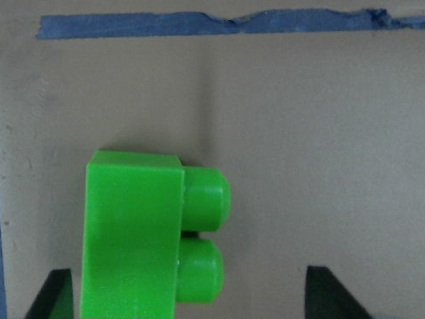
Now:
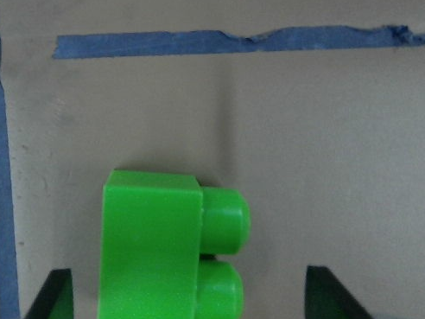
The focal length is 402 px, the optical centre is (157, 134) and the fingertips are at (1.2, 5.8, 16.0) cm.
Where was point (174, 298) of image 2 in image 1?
[156, 275]
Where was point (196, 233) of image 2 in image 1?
[177, 211]
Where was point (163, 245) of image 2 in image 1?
[145, 222]
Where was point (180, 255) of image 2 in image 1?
[162, 232]
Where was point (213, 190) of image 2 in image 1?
[195, 170]
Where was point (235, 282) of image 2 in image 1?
[216, 258]
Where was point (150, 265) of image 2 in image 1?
[133, 243]
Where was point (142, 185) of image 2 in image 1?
[124, 165]
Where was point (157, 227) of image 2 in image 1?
[140, 205]
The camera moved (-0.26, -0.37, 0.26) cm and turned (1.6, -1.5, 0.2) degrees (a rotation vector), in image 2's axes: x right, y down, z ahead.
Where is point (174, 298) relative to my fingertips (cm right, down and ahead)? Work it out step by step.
Same point in image 1: (156, 275)
Lens distortion: small, but the shift is too small to rely on once the turn is undone
Depth by eye ≈ 15.5 cm
Right of the camera = (x − centre x) × depth ÷ focal length = (174 − 157) × 15.5 ÷ 402 = 0.7 cm
Down from the camera = (y − centre y) × depth ÷ focal length = (298 − 134) × 15.5 ÷ 402 = 6.3 cm
From the fingertips = (right, down, depth) − fingertips = (0.7, 6.3, 15.5) − (1.2, 5.8, 16.0) = (-0.5, 0.5, -0.5) cm
Between the fingers? yes
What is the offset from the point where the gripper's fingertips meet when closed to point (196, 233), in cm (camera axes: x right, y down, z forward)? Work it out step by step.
Same point in image 1: (177, 211)
Lens distortion: small, but the shift is too small to rely on once the turn is undone
Depth by eye ≈ 15.3 cm
Right of the camera = (x − centre x) × depth ÷ focal length = (196 − 157) × 15.3 ÷ 402 = 1.5 cm
Down from the camera = (y − centre y) × depth ÷ focal length = (233 − 134) × 15.3 ÷ 402 = 3.8 cm
From the fingertips = (right, down, depth) − fingertips = (1.5, 3.8, 15.3) − (1.2, 5.8, 16.0) = (0.3, -2.0, -0.7) cm
Between the fingers? no
